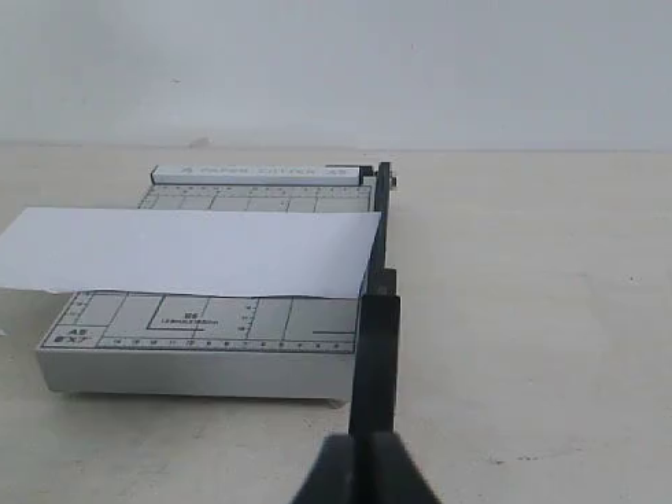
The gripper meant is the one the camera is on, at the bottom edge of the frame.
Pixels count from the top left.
**what sideways move puts the gripper in line with the paper located at (176, 253)? Round it.**
For the paper located at (176, 253): 5 inches to the left.

**Along the approach direction, how far is the paper located at (176, 253) past the fingertips? Round it.**
It's 13 inches.

